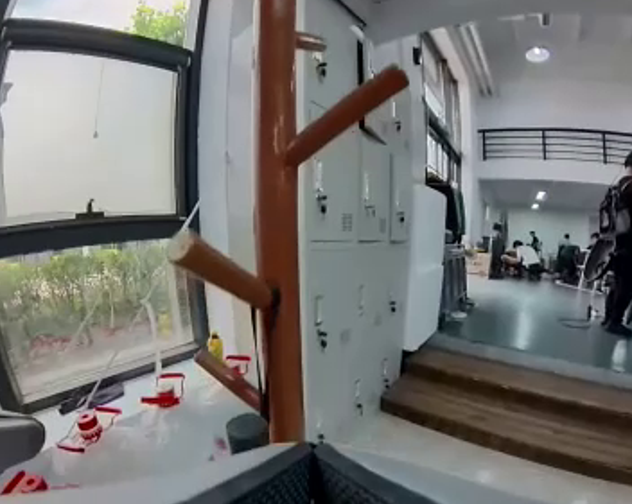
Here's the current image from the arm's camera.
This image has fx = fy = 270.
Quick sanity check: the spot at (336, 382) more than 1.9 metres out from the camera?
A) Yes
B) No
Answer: B)
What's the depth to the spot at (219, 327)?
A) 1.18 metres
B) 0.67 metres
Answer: A)
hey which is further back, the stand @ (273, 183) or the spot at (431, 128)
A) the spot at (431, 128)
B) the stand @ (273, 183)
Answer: A)
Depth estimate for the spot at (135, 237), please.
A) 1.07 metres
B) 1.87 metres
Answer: A)
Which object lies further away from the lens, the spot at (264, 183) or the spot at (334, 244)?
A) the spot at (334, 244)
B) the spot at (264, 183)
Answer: A)
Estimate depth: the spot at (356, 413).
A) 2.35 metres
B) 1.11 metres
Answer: B)
